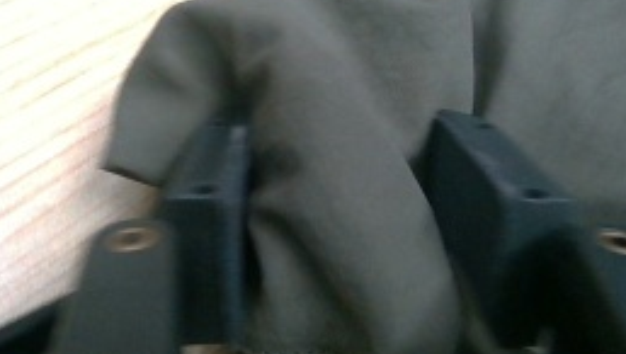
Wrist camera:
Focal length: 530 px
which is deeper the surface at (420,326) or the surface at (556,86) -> The surface at (556,86).
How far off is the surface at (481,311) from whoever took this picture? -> 8.2 cm.
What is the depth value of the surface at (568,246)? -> 7.2 cm.
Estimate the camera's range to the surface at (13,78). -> 11.3 cm.
